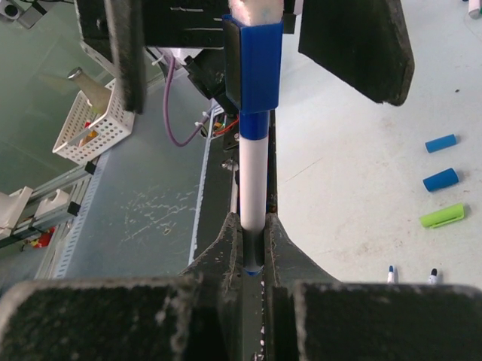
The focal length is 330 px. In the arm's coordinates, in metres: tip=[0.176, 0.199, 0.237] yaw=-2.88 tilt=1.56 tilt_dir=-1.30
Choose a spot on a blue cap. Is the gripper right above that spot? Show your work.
Blue cap: at (443, 180)
Where the gripper would land: (381, 331)
Offset right in the image ≈ 0.099 m
Offset up in the image ≈ 0.134 m
Image right, in the arm's axes = (cos(yaw), sin(yaw)) = (cos(-2.88), sin(-2.88)) = (-0.966, -0.259)
Image up, in the arm's axes = (-sin(yaw), cos(yaw)) = (0.259, -0.966)
Move = offset right · image right + offset up · image up = 0.099 · (-0.966, -0.259) + 0.134 · (0.259, -0.966) = (-0.061, -0.155) m
Goal = tip + move = (0.176, 0.199) + (-0.061, -0.155) = (0.115, 0.044) m
Length of the move = √((-0.061)² + (-0.155)²) = 0.167 m
Lined up (within 0.02 m)? 0.167 ≥ 0.02, so no
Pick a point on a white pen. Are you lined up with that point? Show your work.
White pen: at (434, 276)
Where the gripper would land: (381, 331)
Offset right in the image ≈ 0.060 m
Offset up in the image ≈ 0.039 m
Image right, in the arm's axes = (cos(yaw), sin(yaw)) = (cos(-2.88), sin(-2.88)) = (-0.966, -0.259)
Image up, in the arm's axes = (-sin(yaw), cos(yaw)) = (0.259, -0.966)
Move = offset right · image right + offset up · image up = 0.060 · (-0.966, -0.259) + 0.039 · (0.259, -0.966) = (-0.048, -0.053) m
Goal = tip + move = (0.176, 0.199) + (-0.048, -0.053) = (0.128, 0.146) m
Length of the move = √((-0.048)² + (-0.053)²) = 0.072 m
Lined up (within 0.02 m)? 0.072 ≥ 0.02, so no
